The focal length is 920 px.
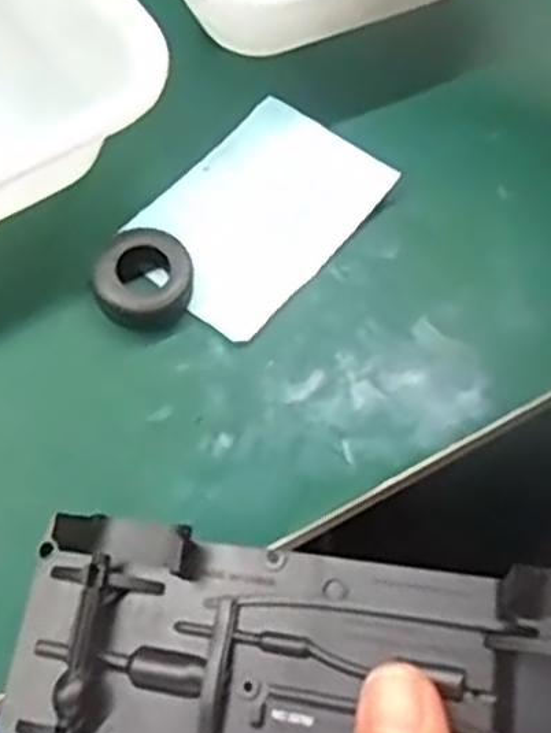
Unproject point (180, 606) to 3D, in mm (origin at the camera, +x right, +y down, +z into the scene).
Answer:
(-26, 64, 259)

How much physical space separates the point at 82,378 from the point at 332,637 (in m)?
0.14

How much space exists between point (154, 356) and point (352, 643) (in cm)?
13.6

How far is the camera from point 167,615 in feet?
0.85

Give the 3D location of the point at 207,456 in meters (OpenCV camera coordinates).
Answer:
(-0.024, 0.031, 0.327)

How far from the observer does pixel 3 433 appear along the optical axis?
0.32m

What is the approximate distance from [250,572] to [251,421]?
0.09 metres

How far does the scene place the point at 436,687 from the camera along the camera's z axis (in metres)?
0.23

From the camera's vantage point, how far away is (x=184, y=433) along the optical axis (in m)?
0.33

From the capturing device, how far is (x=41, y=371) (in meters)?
0.33

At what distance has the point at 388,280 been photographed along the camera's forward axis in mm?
366

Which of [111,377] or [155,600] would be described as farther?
[111,377]

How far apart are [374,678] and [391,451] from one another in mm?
117

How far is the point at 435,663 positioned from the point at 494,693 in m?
0.01

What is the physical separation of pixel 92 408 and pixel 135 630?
0.09 meters

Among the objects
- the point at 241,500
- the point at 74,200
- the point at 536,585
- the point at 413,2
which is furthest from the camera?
the point at 413,2

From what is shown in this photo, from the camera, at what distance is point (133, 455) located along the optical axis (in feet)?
1.06

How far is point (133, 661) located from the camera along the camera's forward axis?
0.26 meters

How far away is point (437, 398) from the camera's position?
0.35 m

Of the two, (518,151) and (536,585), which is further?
(518,151)

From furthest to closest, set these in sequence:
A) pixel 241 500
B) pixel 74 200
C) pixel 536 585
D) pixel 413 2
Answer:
1. pixel 413 2
2. pixel 74 200
3. pixel 241 500
4. pixel 536 585

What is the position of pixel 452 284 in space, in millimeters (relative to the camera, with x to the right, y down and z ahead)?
(71, -33, 370)
